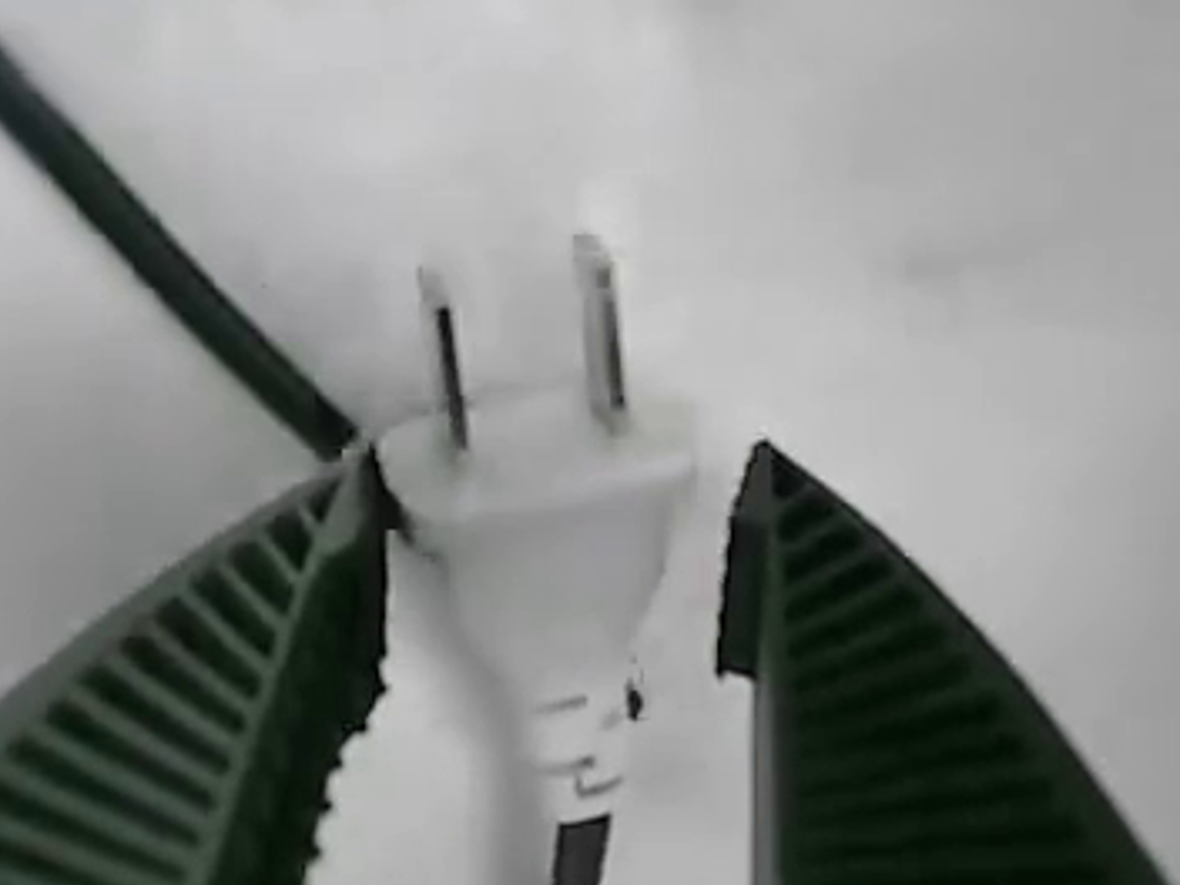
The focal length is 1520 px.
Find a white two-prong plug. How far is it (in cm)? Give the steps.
Location: (548, 494)
Edge pixels: (446, 579), (691, 456)
Span in pixels = √((691 − 446)² + (579 − 456)²) = 274 px
Real span ≈ 2.1 cm
Distance from the camera = focal length × real span ÷ span in pixels = 1520 × 2.1 ÷ 274 = 11.6 cm
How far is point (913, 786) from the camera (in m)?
0.09
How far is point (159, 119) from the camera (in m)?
0.11
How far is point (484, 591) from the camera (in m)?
0.12
